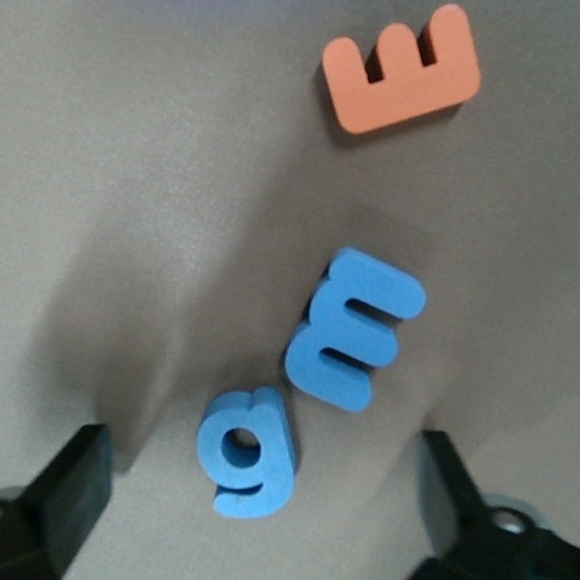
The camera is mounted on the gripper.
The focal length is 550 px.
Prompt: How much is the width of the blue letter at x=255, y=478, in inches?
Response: 0.9 in

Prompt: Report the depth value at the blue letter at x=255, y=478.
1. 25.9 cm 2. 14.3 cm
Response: 2. 14.3 cm

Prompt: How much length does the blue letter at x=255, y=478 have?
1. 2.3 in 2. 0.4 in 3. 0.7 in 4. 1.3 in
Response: 4. 1.3 in

